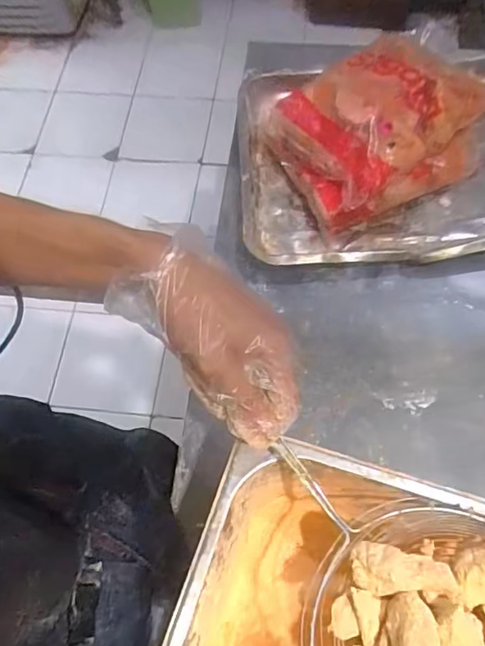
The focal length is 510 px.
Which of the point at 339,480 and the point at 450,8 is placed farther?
the point at 450,8

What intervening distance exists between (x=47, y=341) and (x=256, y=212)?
41.32 inches

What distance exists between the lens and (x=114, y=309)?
32.9cm

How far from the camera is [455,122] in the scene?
0.57 metres

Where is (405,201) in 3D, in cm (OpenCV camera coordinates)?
(19.2, -14.1, 60.4)

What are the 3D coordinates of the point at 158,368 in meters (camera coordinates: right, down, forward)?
(-0.234, 0.132, 1.432)

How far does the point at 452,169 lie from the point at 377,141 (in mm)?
119

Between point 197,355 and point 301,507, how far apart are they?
0.21 metres

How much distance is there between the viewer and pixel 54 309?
1.50 metres

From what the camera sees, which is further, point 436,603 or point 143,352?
point 143,352

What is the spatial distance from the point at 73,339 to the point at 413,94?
117.7 cm

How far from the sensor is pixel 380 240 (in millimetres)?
595

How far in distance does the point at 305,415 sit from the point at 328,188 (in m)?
0.25

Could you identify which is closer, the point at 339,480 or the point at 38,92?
the point at 339,480

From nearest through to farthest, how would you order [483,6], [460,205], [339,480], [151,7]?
1. [339,480]
2. [460,205]
3. [483,6]
4. [151,7]

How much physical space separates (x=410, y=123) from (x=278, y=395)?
37.8 cm

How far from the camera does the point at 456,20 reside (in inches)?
70.58

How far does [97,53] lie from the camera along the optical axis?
1848 millimetres

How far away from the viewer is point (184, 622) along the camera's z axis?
0.32m

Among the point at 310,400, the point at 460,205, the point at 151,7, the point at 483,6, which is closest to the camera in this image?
the point at 310,400

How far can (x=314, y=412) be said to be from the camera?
52.3 cm

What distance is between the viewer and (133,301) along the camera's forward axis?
0.33m

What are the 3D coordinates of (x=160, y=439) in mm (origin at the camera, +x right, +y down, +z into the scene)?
(-90, 131, 564)
